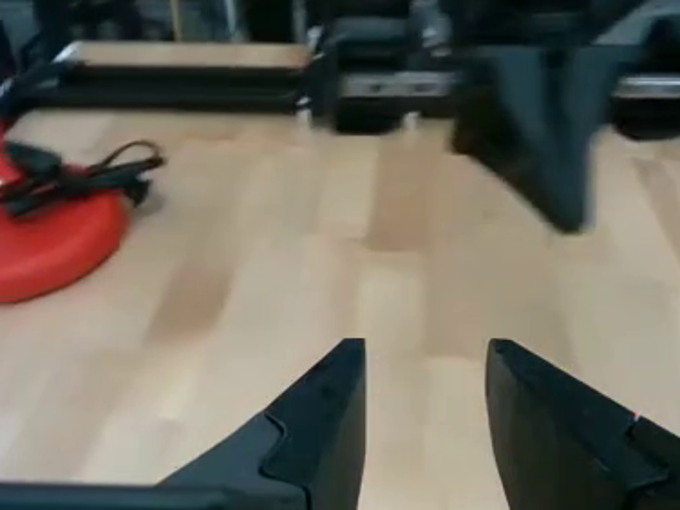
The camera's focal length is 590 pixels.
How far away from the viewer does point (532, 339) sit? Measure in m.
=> 0.382
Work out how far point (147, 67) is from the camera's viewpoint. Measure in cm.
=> 67.6
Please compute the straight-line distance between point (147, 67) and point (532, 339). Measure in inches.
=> 20.8
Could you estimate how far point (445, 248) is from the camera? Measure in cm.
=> 45.2
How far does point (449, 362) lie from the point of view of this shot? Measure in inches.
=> 14.6
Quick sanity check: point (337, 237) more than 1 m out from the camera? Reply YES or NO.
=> NO
